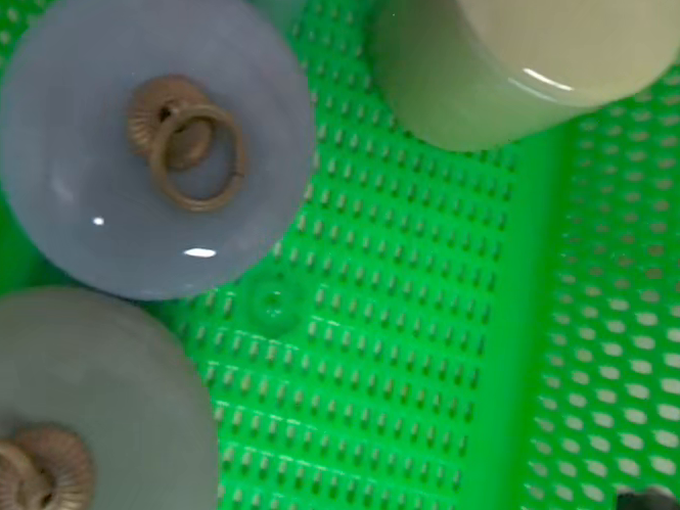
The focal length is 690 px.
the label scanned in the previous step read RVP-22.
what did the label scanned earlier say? RVP-22
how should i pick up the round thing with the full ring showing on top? hook or pinch the ring gently and lift straight up, taking care in case the top is a loose lid.
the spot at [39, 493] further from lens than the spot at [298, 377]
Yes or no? No.
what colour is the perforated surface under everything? it's bright green.
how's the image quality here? a bit soft and grainy, with some glare
